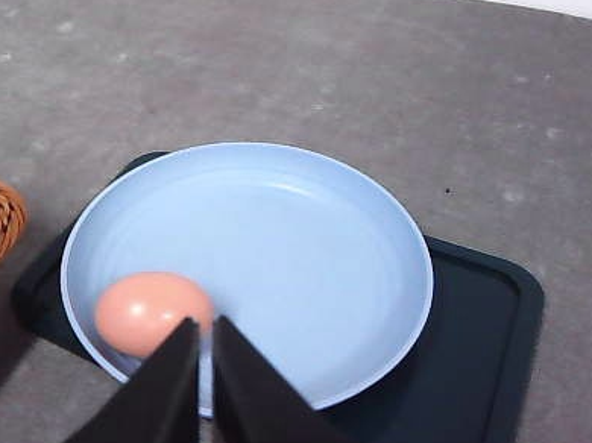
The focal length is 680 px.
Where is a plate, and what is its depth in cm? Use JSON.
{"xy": [302, 249], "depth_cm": 40.8}
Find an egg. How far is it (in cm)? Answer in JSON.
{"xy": [137, 311], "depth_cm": 33.3}
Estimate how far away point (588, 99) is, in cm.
53.7
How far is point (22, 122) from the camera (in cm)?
53.4
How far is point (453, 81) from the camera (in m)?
0.562
